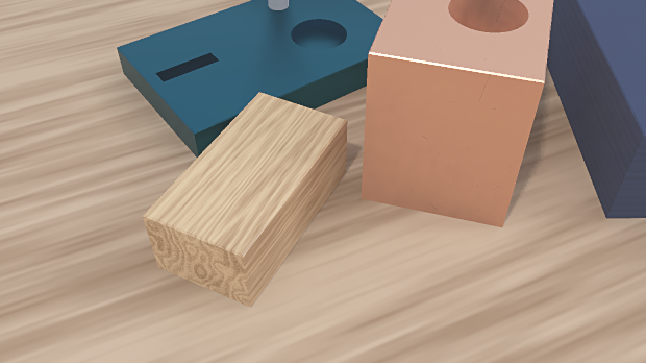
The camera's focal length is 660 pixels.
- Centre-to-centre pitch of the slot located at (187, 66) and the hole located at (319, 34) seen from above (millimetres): 71
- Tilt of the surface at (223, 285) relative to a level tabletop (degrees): 90
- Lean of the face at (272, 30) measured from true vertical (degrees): 90
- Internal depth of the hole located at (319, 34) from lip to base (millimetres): 6
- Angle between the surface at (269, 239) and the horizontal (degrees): 90
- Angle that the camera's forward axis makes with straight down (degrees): 46
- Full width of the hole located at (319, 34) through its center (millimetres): 30
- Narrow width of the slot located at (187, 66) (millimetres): 9
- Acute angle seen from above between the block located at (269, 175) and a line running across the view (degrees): 63
